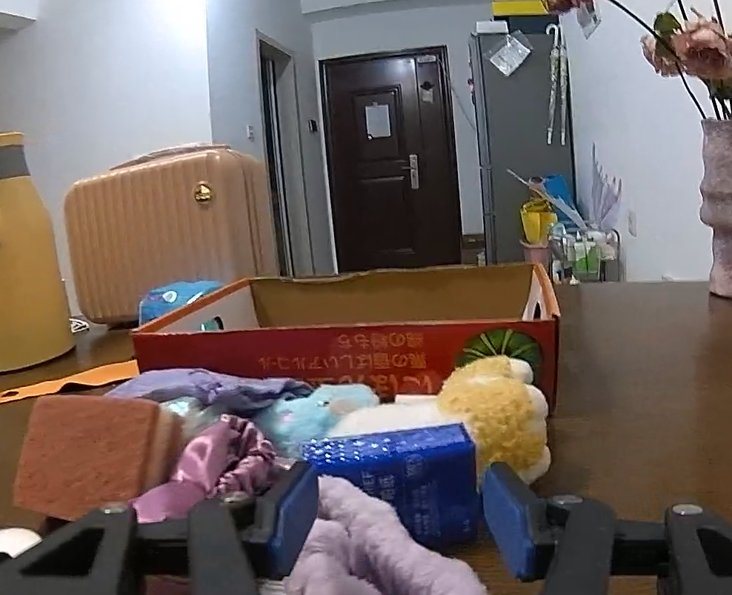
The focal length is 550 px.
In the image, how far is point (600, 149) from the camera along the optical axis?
2283mm

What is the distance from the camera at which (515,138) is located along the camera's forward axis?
302.6 centimetres

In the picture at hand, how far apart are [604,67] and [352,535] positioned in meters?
2.372

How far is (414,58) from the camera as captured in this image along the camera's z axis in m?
4.670

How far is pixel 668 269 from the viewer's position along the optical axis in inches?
59.14

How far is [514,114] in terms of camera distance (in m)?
2.996

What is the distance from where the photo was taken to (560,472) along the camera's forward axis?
283mm

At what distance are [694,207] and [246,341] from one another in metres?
1.297

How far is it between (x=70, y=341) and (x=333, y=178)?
14.744 ft

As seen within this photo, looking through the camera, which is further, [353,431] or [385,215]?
[385,215]

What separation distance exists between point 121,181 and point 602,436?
2.289ft

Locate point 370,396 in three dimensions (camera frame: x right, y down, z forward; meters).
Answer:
(0.003, 0.060, 0.336)

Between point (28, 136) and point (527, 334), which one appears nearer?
point (527, 334)

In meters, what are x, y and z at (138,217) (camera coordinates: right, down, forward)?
(-0.324, -0.118, 0.736)

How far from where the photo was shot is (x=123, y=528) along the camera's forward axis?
0.078 meters

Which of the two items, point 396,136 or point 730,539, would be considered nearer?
point 730,539

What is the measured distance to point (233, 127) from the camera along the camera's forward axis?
3.195 meters
